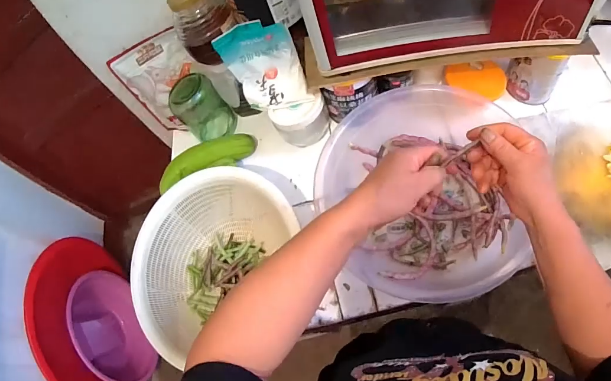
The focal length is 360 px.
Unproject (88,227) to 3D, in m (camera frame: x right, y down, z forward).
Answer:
(-1.115, 0.161, 1.579)

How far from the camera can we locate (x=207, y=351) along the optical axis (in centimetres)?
30.8

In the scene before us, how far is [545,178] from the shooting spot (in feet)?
1.021

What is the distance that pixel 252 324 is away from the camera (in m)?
0.305

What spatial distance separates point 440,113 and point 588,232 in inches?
12.91

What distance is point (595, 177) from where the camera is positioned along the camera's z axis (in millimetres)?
474

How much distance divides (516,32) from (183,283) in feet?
2.204

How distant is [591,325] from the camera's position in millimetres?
262

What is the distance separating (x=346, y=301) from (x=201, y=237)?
284mm

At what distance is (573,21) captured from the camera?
38.4cm

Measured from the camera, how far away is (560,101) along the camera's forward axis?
1.840 ft

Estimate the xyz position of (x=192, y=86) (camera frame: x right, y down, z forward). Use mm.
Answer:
(-215, -184, 620)

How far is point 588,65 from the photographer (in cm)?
58.2

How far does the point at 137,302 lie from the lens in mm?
524

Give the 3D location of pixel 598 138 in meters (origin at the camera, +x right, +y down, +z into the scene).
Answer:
(0.523, -0.106, 0.500)

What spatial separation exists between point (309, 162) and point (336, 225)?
316 mm
